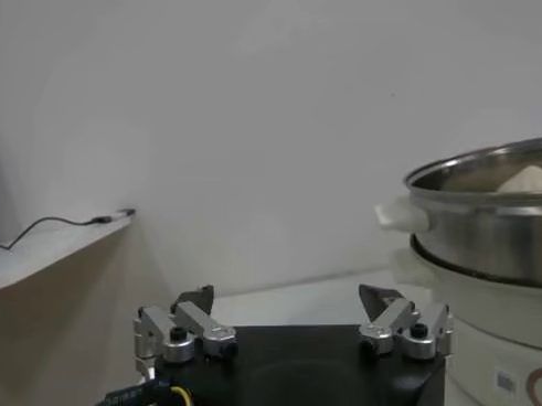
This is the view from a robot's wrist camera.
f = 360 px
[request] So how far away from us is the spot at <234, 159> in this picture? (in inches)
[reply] 27.8 in.
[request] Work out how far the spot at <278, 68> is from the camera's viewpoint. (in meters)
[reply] 0.665 m.
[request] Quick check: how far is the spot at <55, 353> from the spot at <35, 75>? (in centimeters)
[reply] 61.8 cm.
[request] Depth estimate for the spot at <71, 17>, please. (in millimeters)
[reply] 682 mm.
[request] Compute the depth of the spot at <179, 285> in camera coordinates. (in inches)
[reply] 30.4 in.
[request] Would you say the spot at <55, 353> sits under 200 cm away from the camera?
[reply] Yes.
